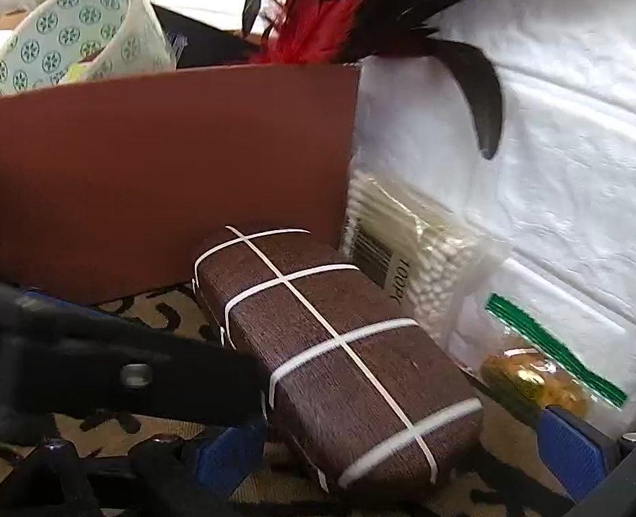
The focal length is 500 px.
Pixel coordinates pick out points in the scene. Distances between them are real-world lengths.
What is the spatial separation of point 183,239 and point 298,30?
0.113 metres

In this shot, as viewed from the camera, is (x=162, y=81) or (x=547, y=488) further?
(x=162, y=81)

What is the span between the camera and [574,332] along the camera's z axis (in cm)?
19.7

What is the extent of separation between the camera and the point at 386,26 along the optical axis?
0.212 meters

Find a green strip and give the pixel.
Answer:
(555, 349)

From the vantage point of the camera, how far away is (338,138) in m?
0.252

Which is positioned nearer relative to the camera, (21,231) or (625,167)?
(625,167)

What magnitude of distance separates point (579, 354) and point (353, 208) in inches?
5.58

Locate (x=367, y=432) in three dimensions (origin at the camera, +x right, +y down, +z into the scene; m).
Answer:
(0.013, 0.049, 0.137)

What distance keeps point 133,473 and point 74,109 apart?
156 millimetres

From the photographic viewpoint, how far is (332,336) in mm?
165

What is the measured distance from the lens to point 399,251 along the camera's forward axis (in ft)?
0.819

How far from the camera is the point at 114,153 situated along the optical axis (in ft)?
0.665

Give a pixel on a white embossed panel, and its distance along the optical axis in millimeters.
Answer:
(593, 123), 175 millimeters

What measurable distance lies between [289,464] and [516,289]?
0.423 feet

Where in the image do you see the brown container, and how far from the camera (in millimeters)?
(121, 177), 210 millimeters

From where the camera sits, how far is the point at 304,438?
5.70 inches

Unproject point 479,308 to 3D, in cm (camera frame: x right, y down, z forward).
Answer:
(7.5, 2.3, 22.6)

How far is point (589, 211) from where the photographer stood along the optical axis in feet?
0.607

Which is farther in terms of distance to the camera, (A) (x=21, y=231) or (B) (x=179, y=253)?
(B) (x=179, y=253)
